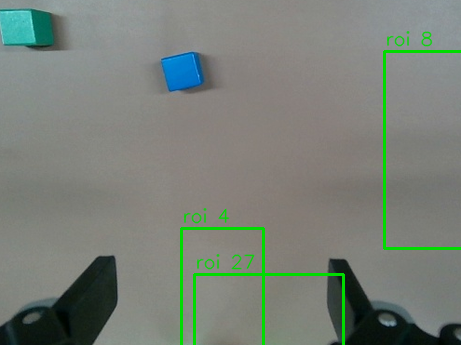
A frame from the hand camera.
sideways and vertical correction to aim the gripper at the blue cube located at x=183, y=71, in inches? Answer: 3.3 left / 4.4 up
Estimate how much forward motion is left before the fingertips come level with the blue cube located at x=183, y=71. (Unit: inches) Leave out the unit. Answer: 14.9
